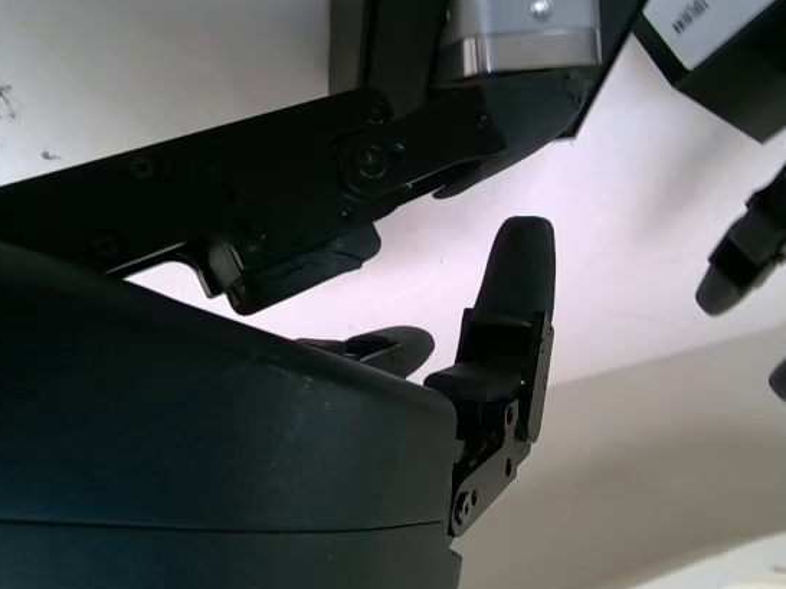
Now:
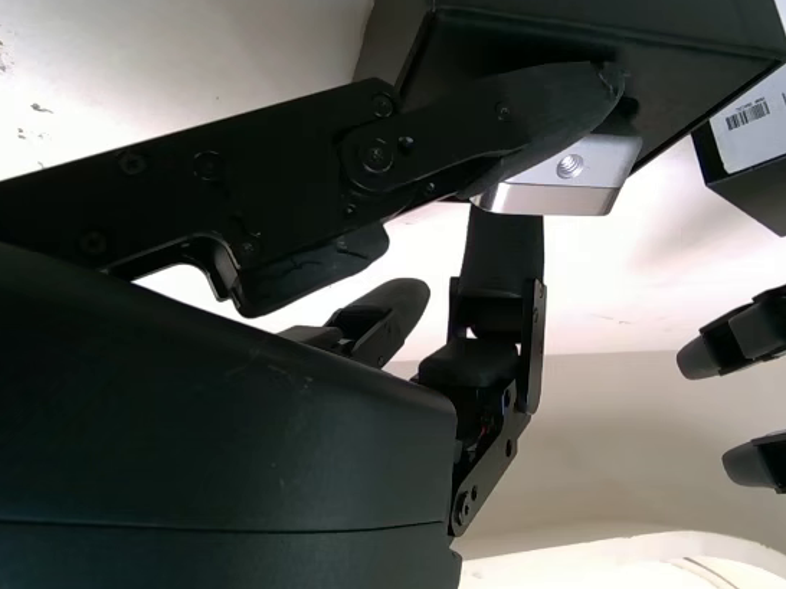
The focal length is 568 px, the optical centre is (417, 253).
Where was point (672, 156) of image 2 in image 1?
[642, 90]
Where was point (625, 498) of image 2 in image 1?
[707, 515]
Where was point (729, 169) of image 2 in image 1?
[688, 66]
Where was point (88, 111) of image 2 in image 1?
[93, 150]
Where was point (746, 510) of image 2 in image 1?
out of view
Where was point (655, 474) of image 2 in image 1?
[730, 481]
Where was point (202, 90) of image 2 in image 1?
[194, 104]
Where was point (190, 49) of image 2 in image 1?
[178, 60]
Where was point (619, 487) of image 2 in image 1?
[697, 504]
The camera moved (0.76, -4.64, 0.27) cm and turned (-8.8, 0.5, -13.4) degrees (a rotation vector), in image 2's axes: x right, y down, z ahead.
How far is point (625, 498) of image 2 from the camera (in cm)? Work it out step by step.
Match in image 1: (707, 515)
Lens distortion: small
Corrected for the turn = (707, 515) rotated by (8.8, -0.5, 13.4) degrees = (629, 469)
Disparity in y = 469 - 498 = -29 px
Pixels from centre = 469 - 253 = 216 px
Depth = (focal length * move down - pixels from centre * move ahead) / disparity = (568 * (-4.64) - 216 * 0.27) / (-29) = (-2635.52 - 58.32) / (-29) = -2693.84 / (-29) = 92.9 cm
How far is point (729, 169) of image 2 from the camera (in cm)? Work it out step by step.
Match in image 1: (688, 66)
Lens distortion: small
Corrected for the turn = (688, 66) rotated by (8.8, -0.5, 13.4) degrees = (745, 39)
Disparity in y = 39 - 169 = -130 px
Pixels from centre = 39 - 253 = -214 px
Depth = (focal length * move down - pixels from centre * move ahead) / disparity = (568 * (-4.64) - (-214) * 0.27) / (-130) = (-2635.52 - (-57.78)) / (-130) = -2577.74 / (-130) = 19.8 cm
